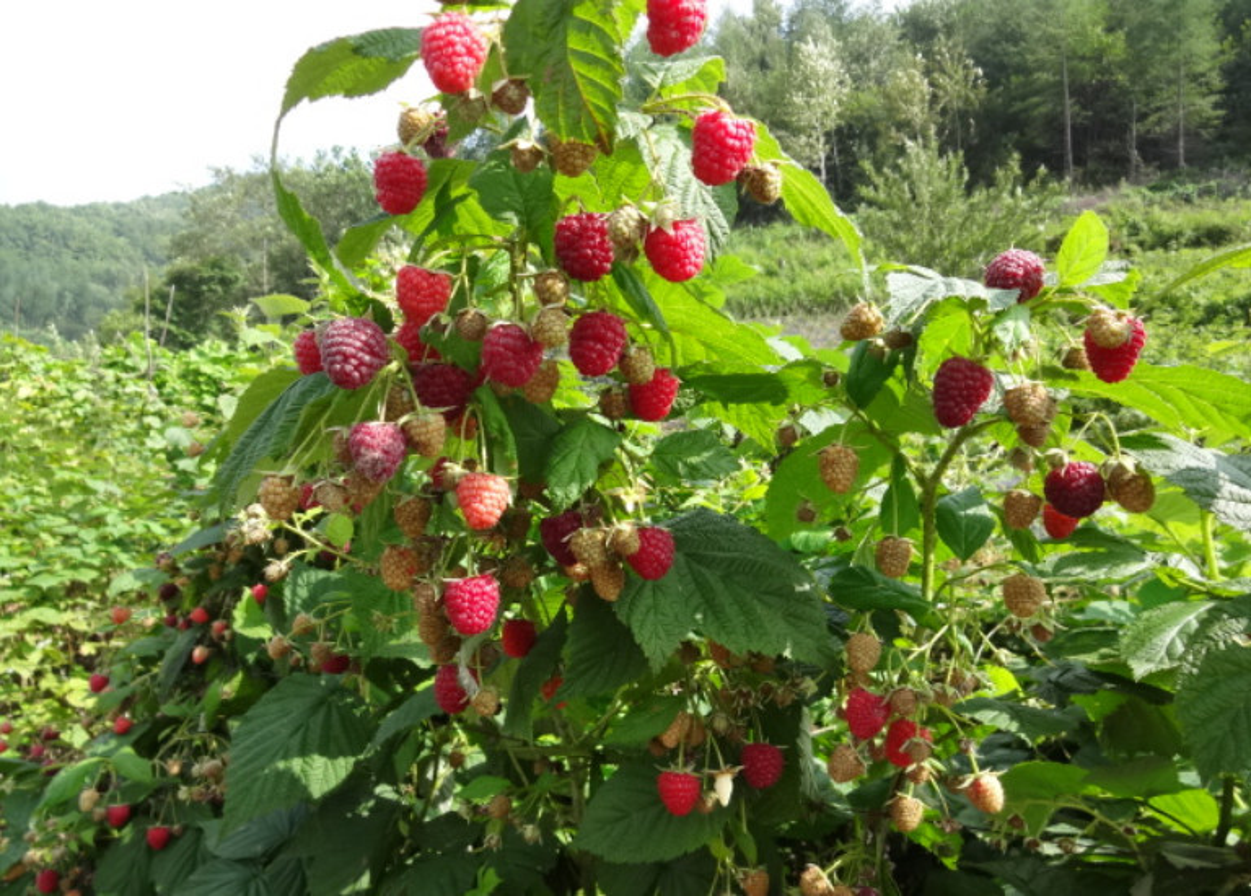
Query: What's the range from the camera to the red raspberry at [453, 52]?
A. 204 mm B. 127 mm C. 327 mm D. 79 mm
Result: C.
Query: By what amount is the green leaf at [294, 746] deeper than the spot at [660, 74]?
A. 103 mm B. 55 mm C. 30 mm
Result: A.
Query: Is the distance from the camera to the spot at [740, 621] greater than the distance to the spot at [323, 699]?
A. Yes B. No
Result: B.
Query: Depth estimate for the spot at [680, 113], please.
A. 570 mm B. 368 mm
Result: B.
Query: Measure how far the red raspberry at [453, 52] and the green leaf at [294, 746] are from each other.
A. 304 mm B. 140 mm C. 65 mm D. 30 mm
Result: A.
